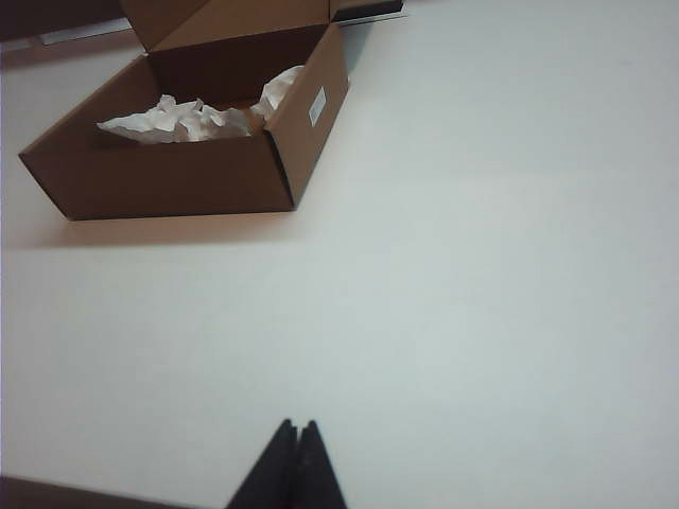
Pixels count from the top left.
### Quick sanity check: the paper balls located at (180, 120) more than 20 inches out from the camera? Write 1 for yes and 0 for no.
0

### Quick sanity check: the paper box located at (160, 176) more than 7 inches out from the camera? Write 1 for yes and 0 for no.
1

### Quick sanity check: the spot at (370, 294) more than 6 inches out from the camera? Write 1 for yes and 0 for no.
1

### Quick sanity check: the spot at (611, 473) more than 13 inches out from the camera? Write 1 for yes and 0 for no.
0

